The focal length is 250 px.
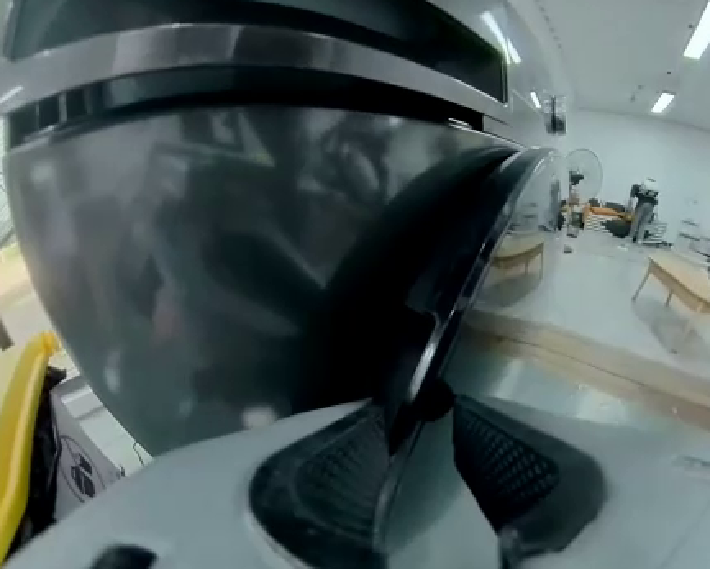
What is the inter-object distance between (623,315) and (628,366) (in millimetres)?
941

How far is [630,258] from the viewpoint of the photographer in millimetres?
2168

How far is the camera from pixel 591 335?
115.5cm

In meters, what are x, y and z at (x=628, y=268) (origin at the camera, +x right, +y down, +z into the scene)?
(3.378, -0.195, 1.913)

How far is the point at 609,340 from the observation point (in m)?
1.07

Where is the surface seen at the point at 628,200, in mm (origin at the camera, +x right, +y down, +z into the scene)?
(5270, -1700, 2846)

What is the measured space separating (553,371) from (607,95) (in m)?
5.37

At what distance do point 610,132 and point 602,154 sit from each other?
1.710ft

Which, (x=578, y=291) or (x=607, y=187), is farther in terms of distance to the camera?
(x=607, y=187)

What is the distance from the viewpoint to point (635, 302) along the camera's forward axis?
1.33m

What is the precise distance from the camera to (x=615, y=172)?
2891 millimetres

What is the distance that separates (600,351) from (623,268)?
7.651 ft

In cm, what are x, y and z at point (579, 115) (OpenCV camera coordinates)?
(424.0, -345.5, 298.7)

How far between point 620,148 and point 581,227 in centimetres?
187.7

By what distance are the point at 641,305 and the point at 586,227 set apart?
11.020 ft

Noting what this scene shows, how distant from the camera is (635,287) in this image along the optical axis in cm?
152.7

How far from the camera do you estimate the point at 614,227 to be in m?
3.03

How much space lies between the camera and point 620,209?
3039 millimetres

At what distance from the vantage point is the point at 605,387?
0.65 meters

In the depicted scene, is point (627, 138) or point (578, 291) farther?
point (627, 138)
